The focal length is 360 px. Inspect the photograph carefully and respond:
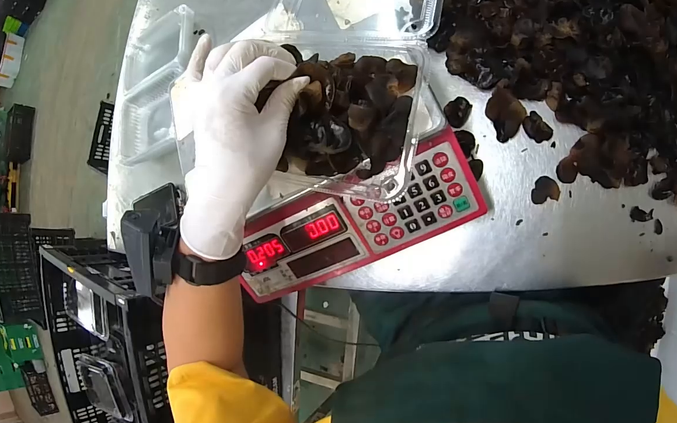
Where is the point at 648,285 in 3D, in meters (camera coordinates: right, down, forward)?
(1.049, 0.305, 0.874)

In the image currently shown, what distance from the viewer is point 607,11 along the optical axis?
26.8 cm

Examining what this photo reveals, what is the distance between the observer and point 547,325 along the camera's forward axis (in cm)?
30.4

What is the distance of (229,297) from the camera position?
0.307 meters

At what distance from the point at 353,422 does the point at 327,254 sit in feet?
0.663

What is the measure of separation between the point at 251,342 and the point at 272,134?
0.582m

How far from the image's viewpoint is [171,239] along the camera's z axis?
266 millimetres

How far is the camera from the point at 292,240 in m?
0.395

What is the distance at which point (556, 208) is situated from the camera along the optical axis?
13.57 inches

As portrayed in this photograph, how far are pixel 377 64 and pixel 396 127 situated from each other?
0.203 ft

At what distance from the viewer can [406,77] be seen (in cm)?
28.0

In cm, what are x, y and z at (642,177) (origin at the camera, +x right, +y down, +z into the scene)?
(33.4, -2.5, 29.1)

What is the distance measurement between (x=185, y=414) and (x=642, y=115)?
1.756 feet

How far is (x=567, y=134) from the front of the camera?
13.28 inches

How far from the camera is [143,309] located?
43.2 centimetres

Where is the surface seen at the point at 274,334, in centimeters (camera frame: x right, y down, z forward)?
(-14.4, 27.4, 75.6)

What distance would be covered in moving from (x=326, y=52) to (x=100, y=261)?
0.605m
